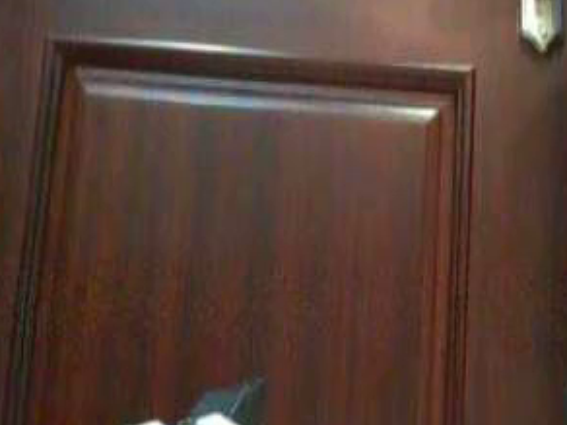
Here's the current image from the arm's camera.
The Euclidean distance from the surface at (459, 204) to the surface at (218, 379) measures 25.8 cm.
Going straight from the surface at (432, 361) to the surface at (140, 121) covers 33.0 cm.
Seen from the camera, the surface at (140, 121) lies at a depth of 64.6 cm.
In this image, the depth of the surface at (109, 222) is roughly 63.9 cm.
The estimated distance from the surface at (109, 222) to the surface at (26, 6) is 18.5 cm.
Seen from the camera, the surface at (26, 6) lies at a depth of 67.1 cm.
